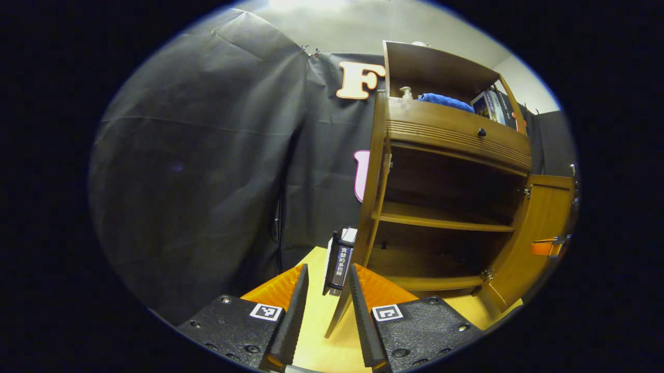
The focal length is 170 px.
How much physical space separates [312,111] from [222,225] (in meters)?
0.669

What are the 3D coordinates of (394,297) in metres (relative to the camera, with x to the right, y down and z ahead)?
(0.041, 0.081, 0.081)

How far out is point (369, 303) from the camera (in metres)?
0.077

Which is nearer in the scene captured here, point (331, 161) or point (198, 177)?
point (198, 177)

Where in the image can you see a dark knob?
(481, 132)

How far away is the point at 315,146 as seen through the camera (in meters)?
0.756

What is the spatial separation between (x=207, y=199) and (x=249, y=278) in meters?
0.451

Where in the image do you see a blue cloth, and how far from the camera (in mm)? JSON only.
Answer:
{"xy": [446, 101], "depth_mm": 336}

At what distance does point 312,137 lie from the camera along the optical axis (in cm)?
74.0

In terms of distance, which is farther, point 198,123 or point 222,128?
point 222,128

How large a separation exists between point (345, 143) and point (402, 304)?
0.770 meters

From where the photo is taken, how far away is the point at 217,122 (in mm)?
352

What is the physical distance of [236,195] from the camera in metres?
0.450

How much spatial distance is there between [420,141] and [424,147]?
23 millimetres

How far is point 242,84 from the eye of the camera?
0.381 meters

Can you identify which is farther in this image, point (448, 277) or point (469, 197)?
point (469, 197)

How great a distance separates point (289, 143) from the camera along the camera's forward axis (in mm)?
590

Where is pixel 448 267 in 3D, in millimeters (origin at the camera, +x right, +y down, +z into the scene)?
(498, 382, 501)

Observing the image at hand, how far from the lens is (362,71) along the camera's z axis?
68.6cm
